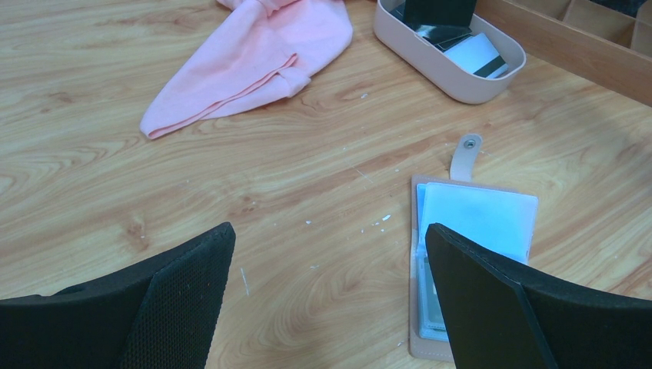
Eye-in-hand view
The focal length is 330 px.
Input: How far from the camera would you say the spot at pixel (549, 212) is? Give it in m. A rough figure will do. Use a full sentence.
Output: The range from the camera to the spot at pixel (549, 212) is 0.32 m.
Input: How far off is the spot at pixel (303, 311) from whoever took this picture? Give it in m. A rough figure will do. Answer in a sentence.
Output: The distance from the camera to the spot at pixel (303, 311) comes out to 0.25 m.
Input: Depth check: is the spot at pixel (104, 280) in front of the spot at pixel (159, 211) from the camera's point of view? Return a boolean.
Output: true
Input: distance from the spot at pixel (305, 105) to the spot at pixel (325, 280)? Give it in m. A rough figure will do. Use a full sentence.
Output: The vector from the spot at pixel (305, 105) to the spot at pixel (325, 280) has a length of 0.19 m.
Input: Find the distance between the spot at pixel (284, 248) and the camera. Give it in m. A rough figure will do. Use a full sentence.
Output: Looking through the camera, the spot at pixel (284, 248) is about 0.27 m away.
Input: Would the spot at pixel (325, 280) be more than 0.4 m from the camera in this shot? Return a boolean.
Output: false
